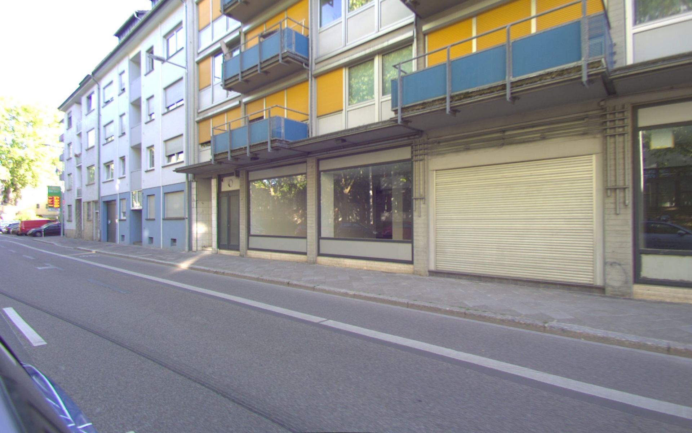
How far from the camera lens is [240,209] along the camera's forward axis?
47.5ft

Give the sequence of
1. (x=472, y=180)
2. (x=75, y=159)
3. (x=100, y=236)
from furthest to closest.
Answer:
(x=75, y=159) > (x=100, y=236) > (x=472, y=180)

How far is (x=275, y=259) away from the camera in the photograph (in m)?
13.1

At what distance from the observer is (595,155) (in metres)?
6.75

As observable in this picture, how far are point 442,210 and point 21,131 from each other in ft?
312

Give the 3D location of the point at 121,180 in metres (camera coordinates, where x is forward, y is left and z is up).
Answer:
(24.07, 14.66, 2.24)

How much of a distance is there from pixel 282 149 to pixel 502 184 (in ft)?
20.8

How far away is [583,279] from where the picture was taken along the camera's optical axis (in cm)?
686

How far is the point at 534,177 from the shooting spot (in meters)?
7.42

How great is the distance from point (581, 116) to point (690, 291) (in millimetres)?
3340

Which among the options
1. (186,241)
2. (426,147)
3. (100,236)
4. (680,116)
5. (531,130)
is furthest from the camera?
(100,236)

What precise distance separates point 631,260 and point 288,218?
12.1m

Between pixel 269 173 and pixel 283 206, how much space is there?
261cm

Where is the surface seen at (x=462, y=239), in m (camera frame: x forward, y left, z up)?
(8.45, -2.87, -0.54)

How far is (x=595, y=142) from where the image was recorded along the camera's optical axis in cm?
675

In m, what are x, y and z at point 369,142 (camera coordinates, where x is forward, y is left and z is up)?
(10.16, -0.81, 1.99)

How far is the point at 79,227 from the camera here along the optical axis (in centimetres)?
3272

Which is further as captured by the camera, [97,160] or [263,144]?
[97,160]

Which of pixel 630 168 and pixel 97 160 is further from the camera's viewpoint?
pixel 97 160

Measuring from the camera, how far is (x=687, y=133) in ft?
21.8

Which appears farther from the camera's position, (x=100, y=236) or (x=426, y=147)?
(x=100, y=236)

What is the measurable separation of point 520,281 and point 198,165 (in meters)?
14.6

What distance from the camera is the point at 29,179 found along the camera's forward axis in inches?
2799
